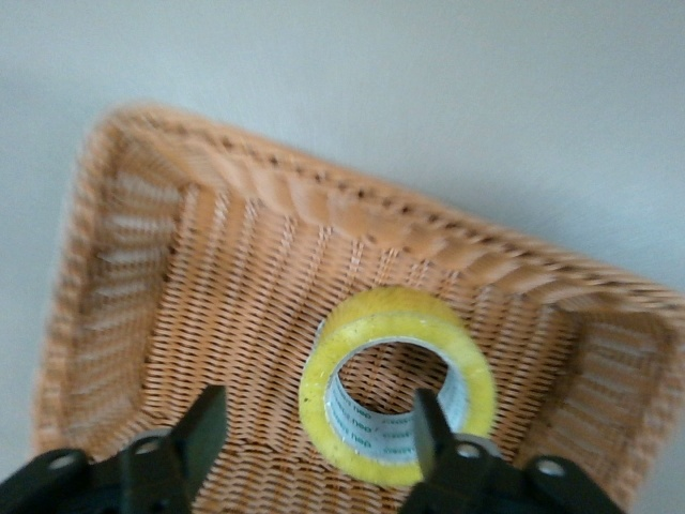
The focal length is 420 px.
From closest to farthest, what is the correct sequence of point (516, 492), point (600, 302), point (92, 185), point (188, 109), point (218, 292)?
point (516, 492) < point (92, 185) < point (600, 302) < point (188, 109) < point (218, 292)

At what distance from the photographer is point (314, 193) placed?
0.701ft

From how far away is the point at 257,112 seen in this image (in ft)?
0.82

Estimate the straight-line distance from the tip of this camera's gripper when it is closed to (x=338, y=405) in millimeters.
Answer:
98

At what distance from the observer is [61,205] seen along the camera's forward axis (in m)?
0.27

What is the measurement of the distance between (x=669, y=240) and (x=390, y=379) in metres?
0.20

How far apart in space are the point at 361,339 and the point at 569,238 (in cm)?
15.0

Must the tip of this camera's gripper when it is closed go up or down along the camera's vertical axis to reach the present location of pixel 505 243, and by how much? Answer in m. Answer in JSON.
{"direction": "up", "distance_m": 0.071}

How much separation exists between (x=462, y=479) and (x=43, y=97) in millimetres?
307

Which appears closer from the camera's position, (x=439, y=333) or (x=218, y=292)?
(x=439, y=333)

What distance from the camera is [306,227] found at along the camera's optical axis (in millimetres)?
263

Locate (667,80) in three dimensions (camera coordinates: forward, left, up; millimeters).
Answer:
(240, -187, 105)

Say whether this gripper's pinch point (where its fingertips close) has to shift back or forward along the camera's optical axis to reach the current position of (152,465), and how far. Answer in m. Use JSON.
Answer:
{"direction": "back", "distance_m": 0.060}

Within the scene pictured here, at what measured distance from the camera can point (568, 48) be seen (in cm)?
23.8

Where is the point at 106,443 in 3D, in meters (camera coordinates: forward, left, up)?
(0.271, 0.158, -0.120)

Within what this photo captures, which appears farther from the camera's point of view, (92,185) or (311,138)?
(311,138)

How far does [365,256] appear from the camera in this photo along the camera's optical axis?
10.46 inches

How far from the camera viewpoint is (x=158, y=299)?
278mm

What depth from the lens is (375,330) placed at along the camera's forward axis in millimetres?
223

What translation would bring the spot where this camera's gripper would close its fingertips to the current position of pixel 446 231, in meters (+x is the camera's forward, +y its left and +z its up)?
(0.043, -0.061, 0.077)

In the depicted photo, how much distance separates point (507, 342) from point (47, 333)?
27.6 cm

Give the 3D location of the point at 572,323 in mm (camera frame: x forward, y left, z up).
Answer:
(269, -147, -41)

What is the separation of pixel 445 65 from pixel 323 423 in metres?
0.22

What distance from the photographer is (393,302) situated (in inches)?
9.35

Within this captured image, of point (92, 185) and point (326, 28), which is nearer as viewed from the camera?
point (92, 185)

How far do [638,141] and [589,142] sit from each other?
0.03 meters

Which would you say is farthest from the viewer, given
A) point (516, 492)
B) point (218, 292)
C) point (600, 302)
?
point (218, 292)
